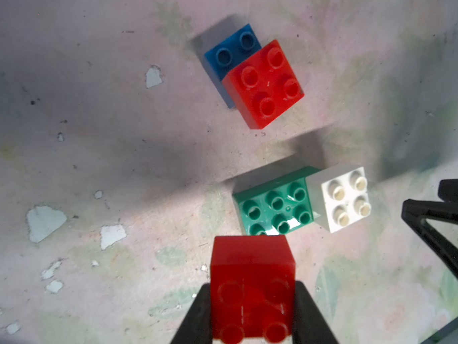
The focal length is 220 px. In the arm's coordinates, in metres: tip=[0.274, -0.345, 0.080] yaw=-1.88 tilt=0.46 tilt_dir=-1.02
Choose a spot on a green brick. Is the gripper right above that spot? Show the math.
Green brick: pixel (273, 205)
Going straight down, the gripper lands at: (252, 284)
Error right in the image ≈ 0.029 m
Error up in the image ≈ 0.015 m
Image right, in the arm's axes = (cos(yaw), sin(yaw)) = (cos(-1.88), sin(-1.88)) = (-0.304, -0.953)
Image up, in the arm's axes = (-sin(yaw), cos(yaw)) = (0.953, -0.304)
Move = error right × image right + error up × image up = 0.029 × (-0.304, -0.953) + 0.015 × (0.953, -0.304) = (0.005, -0.032) m
Goal = tip + move = (0.274, -0.345) + (0.005, -0.032) = (0.279, -0.377) m
Length of the move = √(0.005² + (-0.032)²) = 0.032 m
Lined up (within 0.02 m)? 0.032 ≥ 0.02, so no
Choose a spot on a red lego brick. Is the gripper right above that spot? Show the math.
Red lego brick: pixel (251, 261)
Going straight down, the gripper lands at: (252, 284)
Error right in the image ≈ -0.005 m
Error up in the image ≈ 0.017 m
Image right, in the arm's axes = (cos(yaw), sin(yaw)) = (cos(-1.88), sin(-1.88)) = (-0.304, -0.953)
Image up, in the arm's axes = (-sin(yaw), cos(yaw)) = (0.953, -0.304)
Move = error right × image right + error up × image up = -0.005 × (-0.304, -0.953) + 0.017 × (0.953, -0.304) = (0.018, 0.000) m
Goal = tip + move = (0.274, -0.345) + (0.018, 0.000) = (0.292, -0.345) m
Length of the move = √(0.018² + 0.000²) = 0.018 m
Lined up (within 0.02 m)? 0.018 < 0.02, so yes
